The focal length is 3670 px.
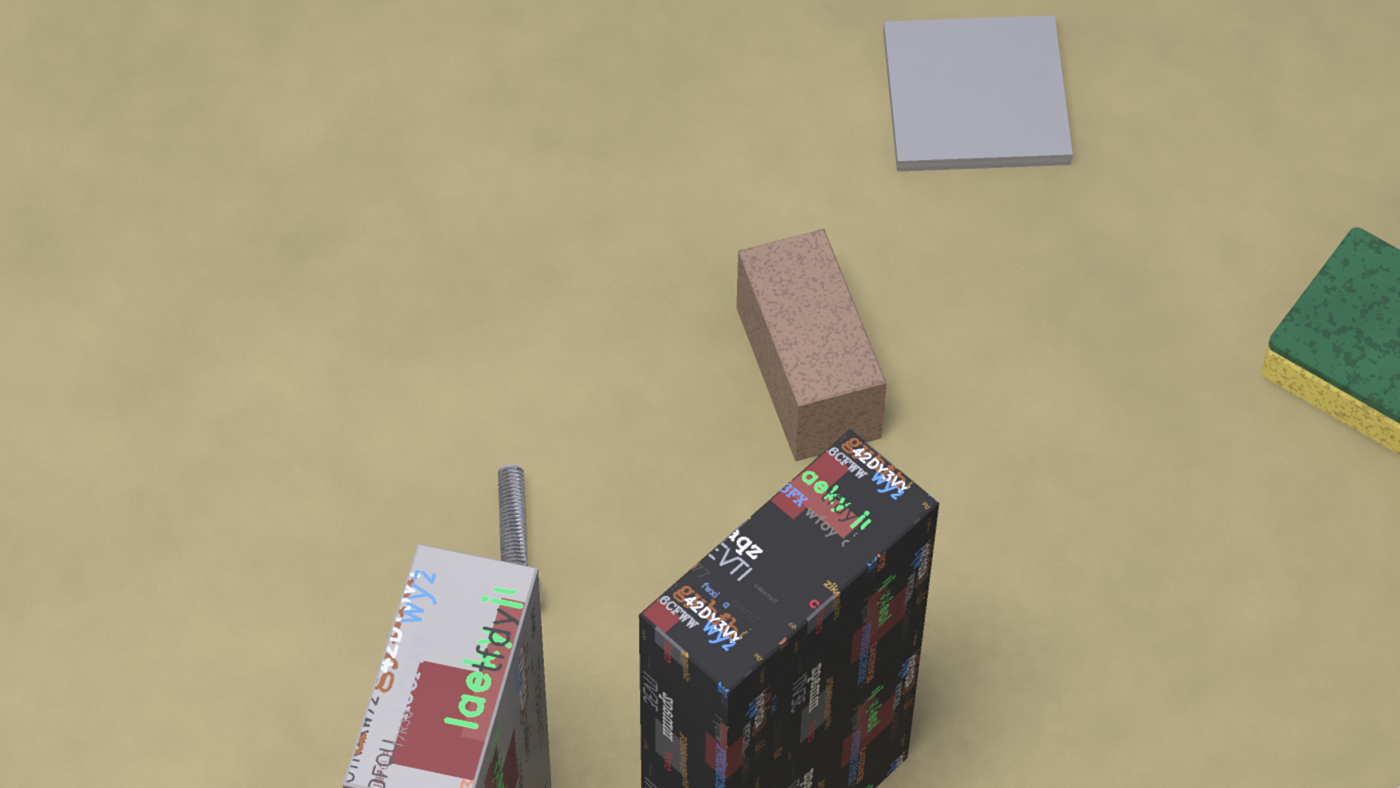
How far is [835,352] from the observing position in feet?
4.38

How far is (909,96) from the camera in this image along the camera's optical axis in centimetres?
143.7

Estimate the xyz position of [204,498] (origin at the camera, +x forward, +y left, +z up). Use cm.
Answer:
(134.7, 18.2, -3.8)

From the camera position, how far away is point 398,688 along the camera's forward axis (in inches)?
43.85

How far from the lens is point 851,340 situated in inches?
52.65

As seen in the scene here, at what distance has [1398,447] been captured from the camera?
4.446 ft

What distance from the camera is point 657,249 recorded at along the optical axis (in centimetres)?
140.7

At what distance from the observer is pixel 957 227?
4.637 feet

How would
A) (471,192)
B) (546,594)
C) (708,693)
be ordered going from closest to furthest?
1. (708,693)
2. (546,594)
3. (471,192)

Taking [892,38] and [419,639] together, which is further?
[892,38]

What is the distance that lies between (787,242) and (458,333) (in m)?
0.13

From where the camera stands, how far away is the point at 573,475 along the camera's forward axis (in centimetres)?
135.3

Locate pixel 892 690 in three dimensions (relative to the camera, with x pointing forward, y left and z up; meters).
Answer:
(1.228, -0.064, -0.099)

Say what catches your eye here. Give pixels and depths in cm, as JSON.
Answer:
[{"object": "tile", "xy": [976, 93], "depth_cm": 143.8}]

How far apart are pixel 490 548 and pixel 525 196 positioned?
0.16 meters

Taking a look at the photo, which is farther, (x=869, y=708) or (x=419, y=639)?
(x=869, y=708)

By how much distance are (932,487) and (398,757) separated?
1.033 feet

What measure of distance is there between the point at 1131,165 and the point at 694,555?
24.4 cm
